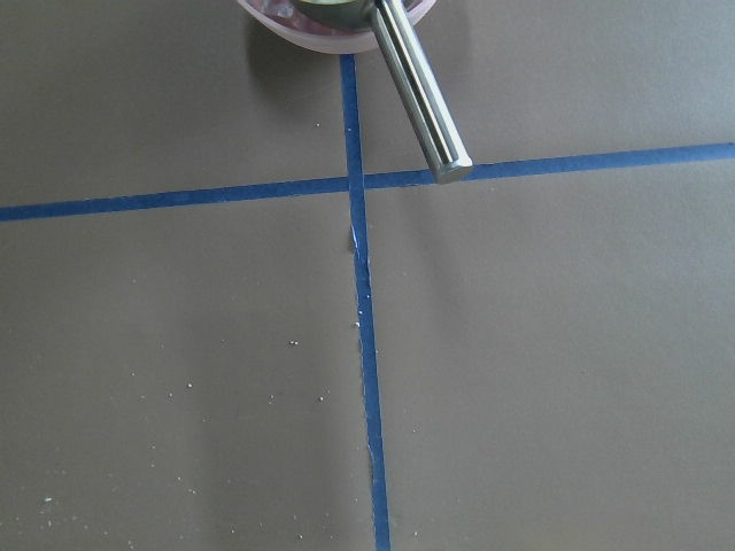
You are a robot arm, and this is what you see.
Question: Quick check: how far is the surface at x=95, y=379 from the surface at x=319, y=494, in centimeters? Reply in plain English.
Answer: The straight-line distance between the surface at x=95, y=379 and the surface at x=319, y=494 is 17.3 centimeters.

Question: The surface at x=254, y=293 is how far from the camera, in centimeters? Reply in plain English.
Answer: The camera sees the surface at x=254, y=293 at a depth of 36.1 centimeters.

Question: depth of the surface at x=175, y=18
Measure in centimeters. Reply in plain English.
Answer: The estimated depth of the surface at x=175, y=18 from the camera is 36.5 centimeters.

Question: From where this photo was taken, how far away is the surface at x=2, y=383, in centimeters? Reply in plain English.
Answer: The range from the camera to the surface at x=2, y=383 is 37.1 centimeters.

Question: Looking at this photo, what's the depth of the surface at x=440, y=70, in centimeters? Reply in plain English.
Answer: From the lens, the surface at x=440, y=70 is about 35.5 centimeters away.

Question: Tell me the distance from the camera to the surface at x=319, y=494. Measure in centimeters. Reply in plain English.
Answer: In camera coordinates, the surface at x=319, y=494 has a depth of 35.8 centimeters.

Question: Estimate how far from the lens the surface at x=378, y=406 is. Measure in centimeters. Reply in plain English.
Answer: Judging by eye, the surface at x=378, y=406 is 35.6 centimeters from the camera.

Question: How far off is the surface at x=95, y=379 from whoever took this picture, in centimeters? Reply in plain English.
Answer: The camera sees the surface at x=95, y=379 at a depth of 36.7 centimeters.

